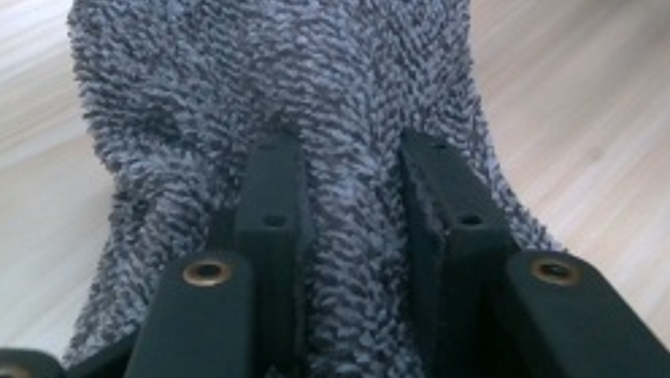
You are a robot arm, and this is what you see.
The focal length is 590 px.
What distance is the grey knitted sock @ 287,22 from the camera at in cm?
Around 9.1 centimeters.

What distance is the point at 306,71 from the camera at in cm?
Around 8.9 centimeters.

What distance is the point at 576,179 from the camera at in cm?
Around 21.0 centimeters.

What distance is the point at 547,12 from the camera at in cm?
Around 24.8 centimeters.

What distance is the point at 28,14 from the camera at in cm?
Around 19.1 centimeters.

